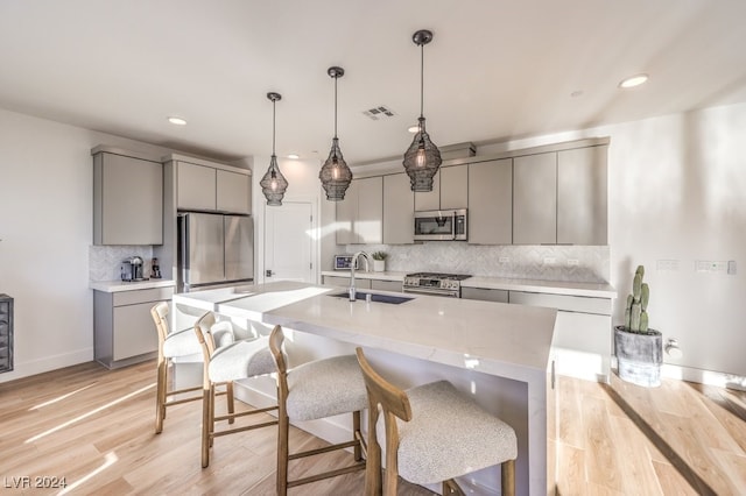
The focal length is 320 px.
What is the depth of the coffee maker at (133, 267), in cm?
384.2
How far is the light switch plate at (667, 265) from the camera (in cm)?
317.2
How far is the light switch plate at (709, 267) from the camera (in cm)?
299.9
